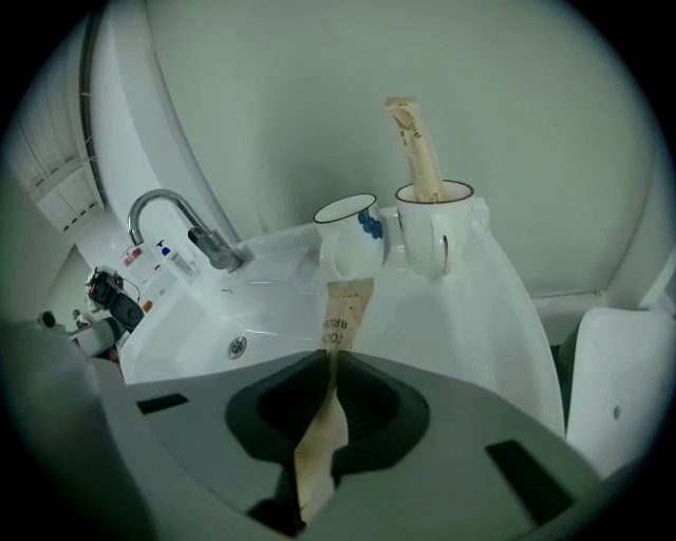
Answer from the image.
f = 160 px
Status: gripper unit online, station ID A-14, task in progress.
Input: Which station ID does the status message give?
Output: Station A-14
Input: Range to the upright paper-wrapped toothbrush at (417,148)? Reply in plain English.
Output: 5.3 in, roughly.
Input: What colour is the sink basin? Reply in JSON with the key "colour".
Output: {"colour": "white"}
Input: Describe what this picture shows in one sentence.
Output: A gripper holds a paper-wrapped item in front of a bathroom-style sink with a curved metal tap, where two mugs stand on the counter and one of them holds another wrapped item.
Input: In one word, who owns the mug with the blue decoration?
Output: Unknown
